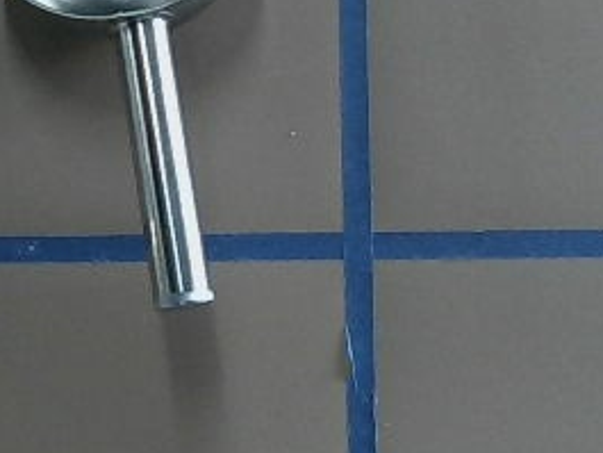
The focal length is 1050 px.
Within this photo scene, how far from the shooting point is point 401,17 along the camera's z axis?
15.07 inches

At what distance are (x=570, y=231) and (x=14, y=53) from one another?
21.0 cm

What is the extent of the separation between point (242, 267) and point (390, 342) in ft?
0.190

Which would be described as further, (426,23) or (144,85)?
(426,23)

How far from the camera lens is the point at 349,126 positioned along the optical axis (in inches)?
15.03

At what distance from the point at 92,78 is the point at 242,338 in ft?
0.358

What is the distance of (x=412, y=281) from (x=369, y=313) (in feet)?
0.062

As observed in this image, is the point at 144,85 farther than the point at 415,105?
No

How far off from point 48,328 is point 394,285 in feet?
0.410

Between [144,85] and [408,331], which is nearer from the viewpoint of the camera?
[144,85]

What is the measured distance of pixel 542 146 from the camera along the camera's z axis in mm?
383

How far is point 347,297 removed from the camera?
1.250ft

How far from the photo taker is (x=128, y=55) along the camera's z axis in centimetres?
33.6

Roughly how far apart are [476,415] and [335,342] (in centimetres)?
5.4

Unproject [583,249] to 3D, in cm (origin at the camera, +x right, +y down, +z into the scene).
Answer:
(9.7, 0.7, 38.3)

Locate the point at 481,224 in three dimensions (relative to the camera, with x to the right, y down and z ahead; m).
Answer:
(0.063, -0.001, 0.382)

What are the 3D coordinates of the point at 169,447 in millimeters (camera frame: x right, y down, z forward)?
(-47, 78, 379)

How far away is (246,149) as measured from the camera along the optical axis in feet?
1.251

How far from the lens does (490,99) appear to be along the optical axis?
0.383 m

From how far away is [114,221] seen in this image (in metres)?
0.380

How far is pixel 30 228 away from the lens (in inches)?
14.93
